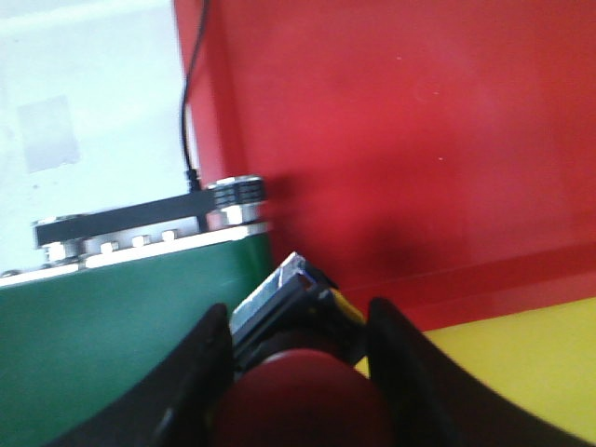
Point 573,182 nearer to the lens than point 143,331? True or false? false
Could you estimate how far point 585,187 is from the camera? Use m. ~0.27 meters
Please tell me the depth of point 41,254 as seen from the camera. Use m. ~0.27 meters
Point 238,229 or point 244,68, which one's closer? point 238,229
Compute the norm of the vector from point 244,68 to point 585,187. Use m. ~0.21 meters
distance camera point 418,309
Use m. ~0.24 meters
